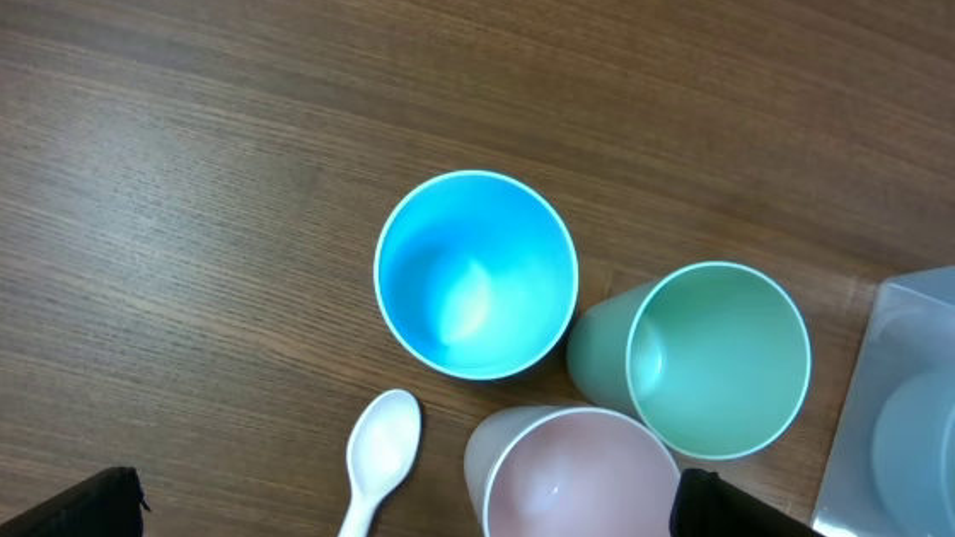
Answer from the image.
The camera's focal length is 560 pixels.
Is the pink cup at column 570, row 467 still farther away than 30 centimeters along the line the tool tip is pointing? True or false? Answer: false
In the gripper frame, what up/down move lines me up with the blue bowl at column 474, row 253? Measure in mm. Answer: It's 30 millimeters down.
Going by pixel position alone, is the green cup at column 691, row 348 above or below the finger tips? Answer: The green cup at column 691, row 348 appears above the finger tips in the picture.
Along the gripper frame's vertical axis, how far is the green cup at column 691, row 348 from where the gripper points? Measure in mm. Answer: It's 71 millimeters down.
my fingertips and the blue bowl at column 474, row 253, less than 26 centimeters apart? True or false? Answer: true
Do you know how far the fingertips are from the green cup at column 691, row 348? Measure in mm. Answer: The gap is 229 millimeters.
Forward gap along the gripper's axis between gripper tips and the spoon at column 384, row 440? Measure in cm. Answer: 14.0 centimeters or so.
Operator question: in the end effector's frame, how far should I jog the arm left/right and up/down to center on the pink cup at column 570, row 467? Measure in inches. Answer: You'd move 2.9 inches to the right and 4.3 inches down.
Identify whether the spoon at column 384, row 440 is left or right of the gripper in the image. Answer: Left, judging by the image.
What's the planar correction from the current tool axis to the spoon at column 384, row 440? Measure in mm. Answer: Aligning the claw with the spoon at column 384, row 440 in the gripper's frame takes 12 millimeters to the left and 107 millimeters down.
